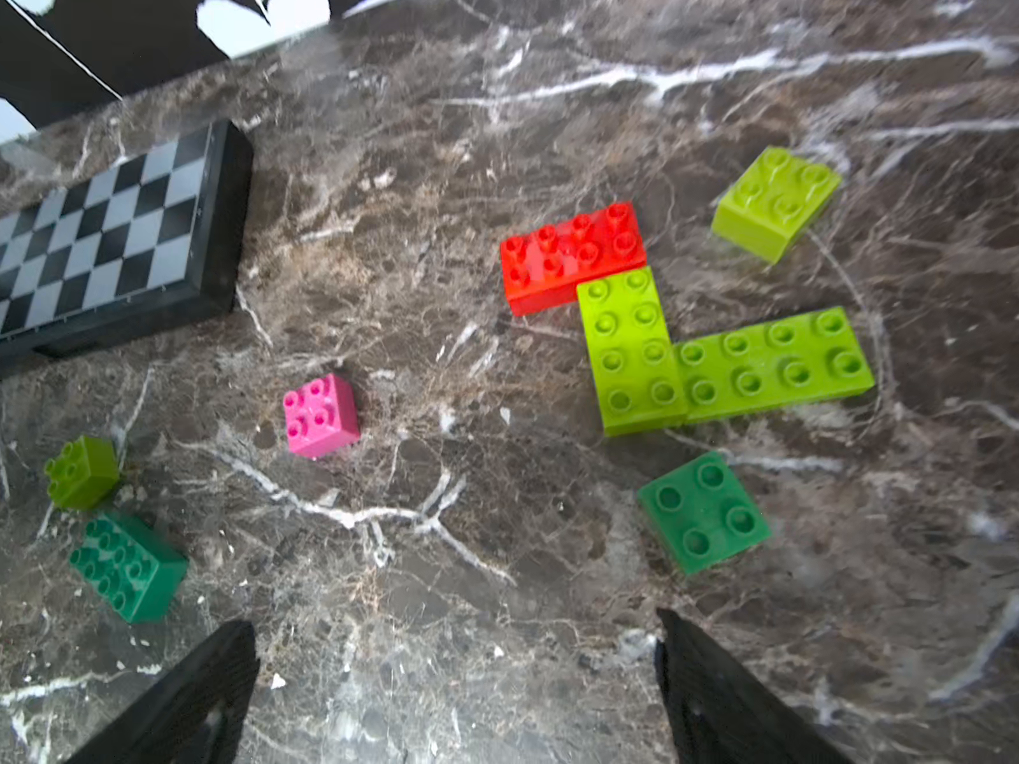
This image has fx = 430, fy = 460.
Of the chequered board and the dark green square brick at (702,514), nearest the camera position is the dark green square brick.
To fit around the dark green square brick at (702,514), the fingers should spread 33 mm.
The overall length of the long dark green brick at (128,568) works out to 66 mm.
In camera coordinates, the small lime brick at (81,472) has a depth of 269 mm.
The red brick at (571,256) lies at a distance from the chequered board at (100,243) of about 347 mm.
